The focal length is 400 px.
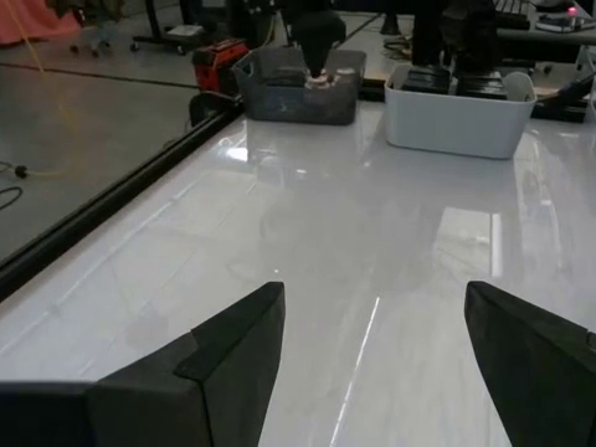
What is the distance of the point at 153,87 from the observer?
11.558 feet

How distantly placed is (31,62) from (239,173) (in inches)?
187.23

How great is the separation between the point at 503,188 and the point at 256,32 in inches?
138.40

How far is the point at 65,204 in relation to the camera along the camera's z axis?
7.018 feet

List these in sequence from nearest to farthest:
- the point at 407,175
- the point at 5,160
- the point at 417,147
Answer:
the point at 407,175
the point at 417,147
the point at 5,160

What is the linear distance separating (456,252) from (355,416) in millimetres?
192

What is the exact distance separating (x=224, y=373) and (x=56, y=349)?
0.31m

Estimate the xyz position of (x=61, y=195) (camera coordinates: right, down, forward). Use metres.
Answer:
(-1.216, -0.144, 2.210)

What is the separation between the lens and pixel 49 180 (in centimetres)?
235.7

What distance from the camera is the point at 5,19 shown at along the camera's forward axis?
4241 millimetres

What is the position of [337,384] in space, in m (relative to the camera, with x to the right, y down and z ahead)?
(0.028, 0.112, 0.276)

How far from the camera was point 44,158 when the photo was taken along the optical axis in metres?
2.58

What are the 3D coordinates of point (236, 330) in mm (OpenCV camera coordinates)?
(-11, 20, 76)

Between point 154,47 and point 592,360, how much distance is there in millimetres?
5164

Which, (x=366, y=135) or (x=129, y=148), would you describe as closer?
(x=366, y=135)

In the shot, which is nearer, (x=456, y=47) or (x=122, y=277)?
(x=122, y=277)

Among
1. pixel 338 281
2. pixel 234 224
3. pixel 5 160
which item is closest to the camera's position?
pixel 338 281

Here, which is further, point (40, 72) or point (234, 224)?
point (40, 72)

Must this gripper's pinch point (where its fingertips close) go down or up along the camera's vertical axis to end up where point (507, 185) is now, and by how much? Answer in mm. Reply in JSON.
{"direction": "up", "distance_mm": 66}

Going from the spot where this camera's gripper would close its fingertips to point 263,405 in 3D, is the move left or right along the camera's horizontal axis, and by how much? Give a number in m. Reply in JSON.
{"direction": "left", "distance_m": 0.029}

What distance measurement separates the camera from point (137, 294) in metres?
0.36

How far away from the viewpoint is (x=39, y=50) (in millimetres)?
4628

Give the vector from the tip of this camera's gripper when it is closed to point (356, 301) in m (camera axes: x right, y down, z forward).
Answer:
(0.029, 0.045, 0.228)

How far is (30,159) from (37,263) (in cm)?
259.3

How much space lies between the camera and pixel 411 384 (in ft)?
0.89

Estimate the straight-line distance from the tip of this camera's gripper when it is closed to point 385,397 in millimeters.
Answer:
188

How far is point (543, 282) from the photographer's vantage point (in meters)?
0.34
